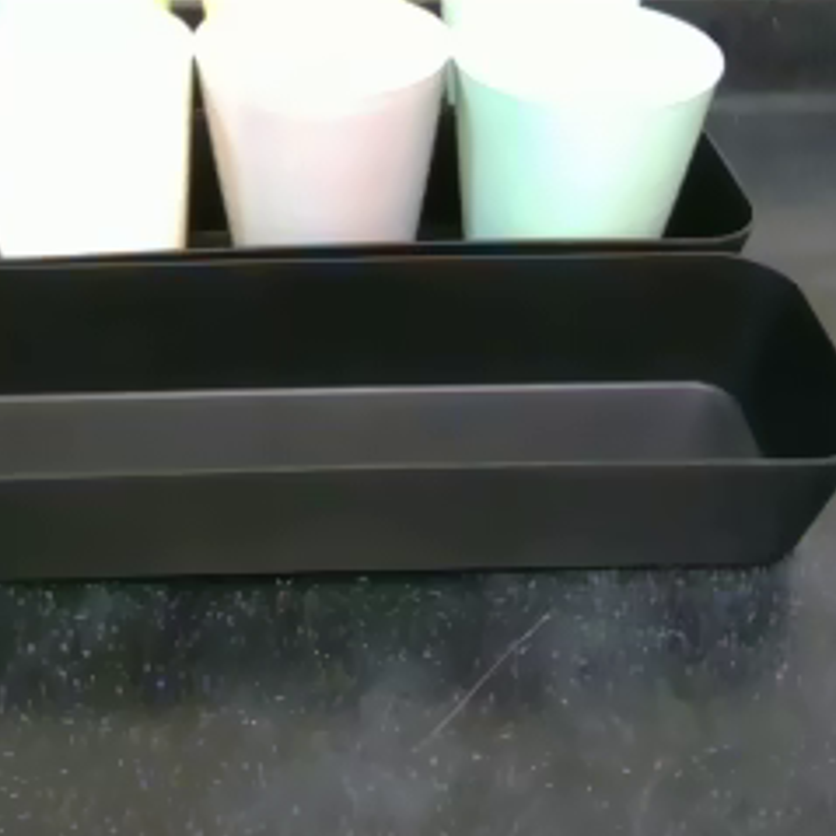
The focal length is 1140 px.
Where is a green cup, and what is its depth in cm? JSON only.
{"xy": [578, 169], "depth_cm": 33.4}
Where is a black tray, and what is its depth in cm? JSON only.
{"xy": [362, 411], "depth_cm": 34.5}
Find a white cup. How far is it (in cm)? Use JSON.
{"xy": [64, 89], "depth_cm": 33.8}
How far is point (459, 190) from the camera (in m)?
0.395
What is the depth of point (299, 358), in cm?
34.6
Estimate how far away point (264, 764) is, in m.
0.252
